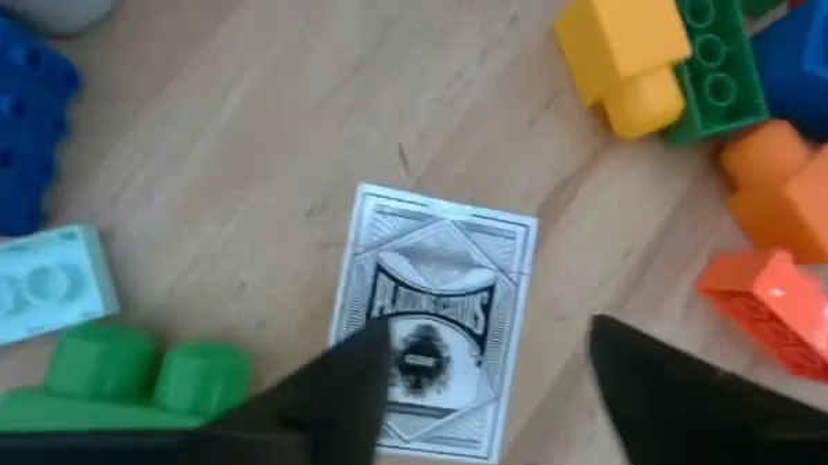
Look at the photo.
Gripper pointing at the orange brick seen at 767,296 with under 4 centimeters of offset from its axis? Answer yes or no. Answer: No.
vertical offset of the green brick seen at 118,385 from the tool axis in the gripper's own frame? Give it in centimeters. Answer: 3.1 down
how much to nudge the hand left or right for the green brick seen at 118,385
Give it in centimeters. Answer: 11.3 left
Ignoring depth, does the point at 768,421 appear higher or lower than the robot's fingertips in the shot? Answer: Lower.
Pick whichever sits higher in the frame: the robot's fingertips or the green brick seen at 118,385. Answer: The robot's fingertips.
